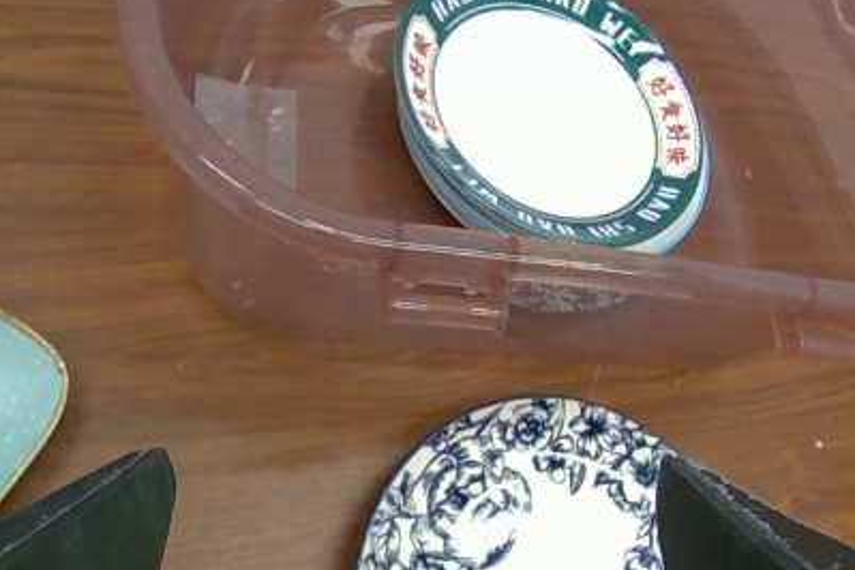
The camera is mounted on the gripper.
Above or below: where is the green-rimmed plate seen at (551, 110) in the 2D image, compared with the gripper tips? Above
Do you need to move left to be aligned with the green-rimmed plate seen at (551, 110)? No
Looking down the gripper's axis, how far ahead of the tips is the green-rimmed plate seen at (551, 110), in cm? 35.7 cm
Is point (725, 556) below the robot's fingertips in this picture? Yes
